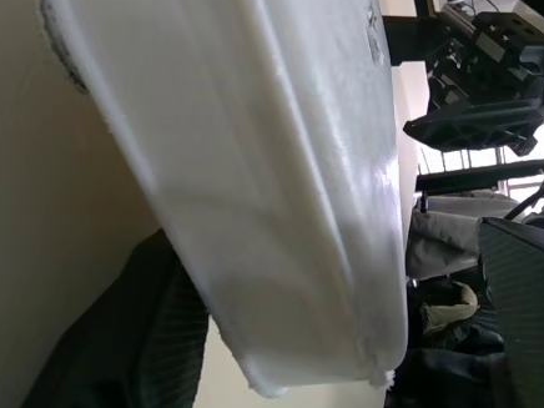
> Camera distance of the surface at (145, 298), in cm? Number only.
7.0
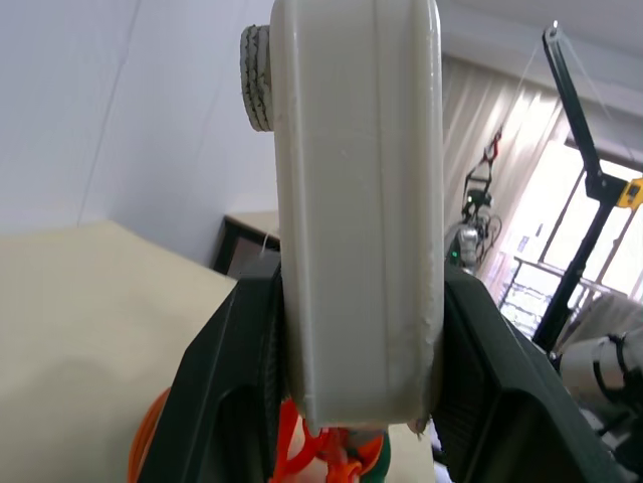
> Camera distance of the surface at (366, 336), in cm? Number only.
6.9
